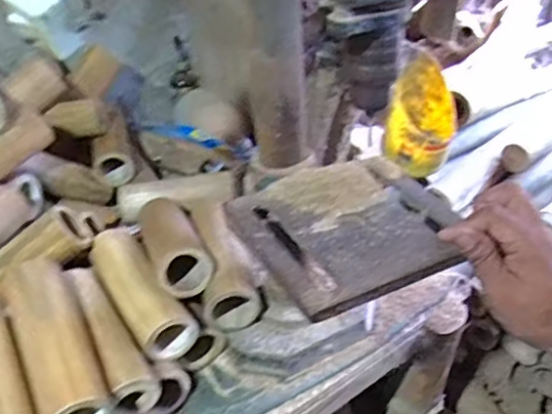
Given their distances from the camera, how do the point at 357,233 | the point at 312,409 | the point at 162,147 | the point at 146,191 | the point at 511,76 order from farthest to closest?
the point at 511,76, the point at 162,147, the point at 146,191, the point at 312,409, the point at 357,233

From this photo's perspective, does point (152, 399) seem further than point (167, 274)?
No

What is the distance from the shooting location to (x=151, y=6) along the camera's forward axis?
1.05 metres

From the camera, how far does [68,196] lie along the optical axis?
2.766 feet

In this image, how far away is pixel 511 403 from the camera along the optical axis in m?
0.96

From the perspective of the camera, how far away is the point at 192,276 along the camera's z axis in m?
0.64

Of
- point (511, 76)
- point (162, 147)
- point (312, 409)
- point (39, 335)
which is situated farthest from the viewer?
point (511, 76)

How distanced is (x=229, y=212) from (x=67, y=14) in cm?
18.7

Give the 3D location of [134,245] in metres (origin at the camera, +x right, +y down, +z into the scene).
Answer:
(-0.158, 0.045, 0.701)

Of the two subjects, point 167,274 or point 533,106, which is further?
point 533,106

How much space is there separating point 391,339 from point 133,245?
314 mm

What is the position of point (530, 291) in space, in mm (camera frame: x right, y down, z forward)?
(186, 62, 412)

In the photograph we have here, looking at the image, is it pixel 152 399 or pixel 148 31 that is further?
pixel 148 31

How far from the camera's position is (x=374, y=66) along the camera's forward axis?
1.305 ft

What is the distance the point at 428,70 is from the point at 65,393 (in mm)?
581

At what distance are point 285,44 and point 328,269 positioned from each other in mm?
193

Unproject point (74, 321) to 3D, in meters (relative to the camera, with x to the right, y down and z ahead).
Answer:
(-0.180, 0.105, 0.564)

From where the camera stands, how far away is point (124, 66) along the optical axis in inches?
42.35

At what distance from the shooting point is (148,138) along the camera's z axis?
101.8cm

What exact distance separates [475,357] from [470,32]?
2.859 feet

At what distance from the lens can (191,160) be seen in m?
0.97

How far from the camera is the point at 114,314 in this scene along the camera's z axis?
61.9cm

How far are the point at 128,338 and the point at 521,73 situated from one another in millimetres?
1423
